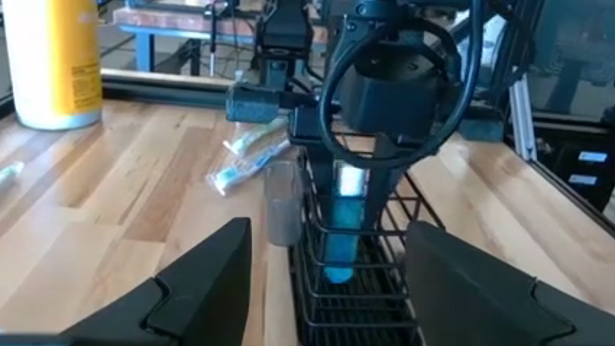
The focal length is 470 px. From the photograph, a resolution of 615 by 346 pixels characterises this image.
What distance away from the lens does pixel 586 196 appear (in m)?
0.92

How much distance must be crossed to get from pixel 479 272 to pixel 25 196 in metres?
0.51

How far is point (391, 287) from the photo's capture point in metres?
0.39

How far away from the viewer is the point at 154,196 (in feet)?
1.66

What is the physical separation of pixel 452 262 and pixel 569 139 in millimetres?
903

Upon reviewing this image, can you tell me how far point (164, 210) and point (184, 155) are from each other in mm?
143

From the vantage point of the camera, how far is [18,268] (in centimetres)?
37.5

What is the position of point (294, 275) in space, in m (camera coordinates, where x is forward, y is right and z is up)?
(0.404, -0.012, -0.088)

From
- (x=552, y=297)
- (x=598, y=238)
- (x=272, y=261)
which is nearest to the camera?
(x=552, y=297)

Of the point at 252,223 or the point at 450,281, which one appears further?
the point at 252,223

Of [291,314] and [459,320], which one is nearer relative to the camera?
[459,320]

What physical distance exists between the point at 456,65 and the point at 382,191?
9.1 centimetres

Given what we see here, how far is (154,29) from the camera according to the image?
1.90 metres

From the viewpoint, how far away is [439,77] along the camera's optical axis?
254 millimetres

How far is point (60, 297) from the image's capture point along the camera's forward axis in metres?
0.35

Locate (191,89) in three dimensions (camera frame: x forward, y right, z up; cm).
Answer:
(80.7, -20.3, 14.6)

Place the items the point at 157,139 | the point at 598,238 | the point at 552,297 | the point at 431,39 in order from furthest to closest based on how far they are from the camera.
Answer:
the point at 157,139 → the point at 598,238 → the point at 431,39 → the point at 552,297

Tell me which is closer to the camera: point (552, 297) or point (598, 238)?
point (552, 297)

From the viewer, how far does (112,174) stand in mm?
541

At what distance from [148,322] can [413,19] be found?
23.1 cm

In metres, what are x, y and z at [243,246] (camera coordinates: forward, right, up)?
(0.093, -0.013, -0.015)

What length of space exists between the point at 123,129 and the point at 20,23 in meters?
0.18

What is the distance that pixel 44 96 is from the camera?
0.61 metres
